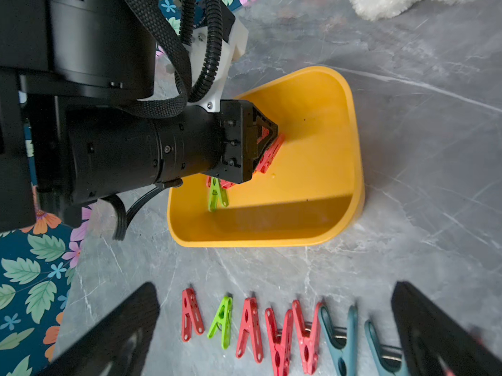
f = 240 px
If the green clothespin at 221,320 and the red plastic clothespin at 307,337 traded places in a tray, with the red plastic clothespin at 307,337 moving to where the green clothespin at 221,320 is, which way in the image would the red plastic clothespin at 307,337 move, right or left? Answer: Left.
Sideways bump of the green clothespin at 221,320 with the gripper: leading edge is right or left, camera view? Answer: Left.
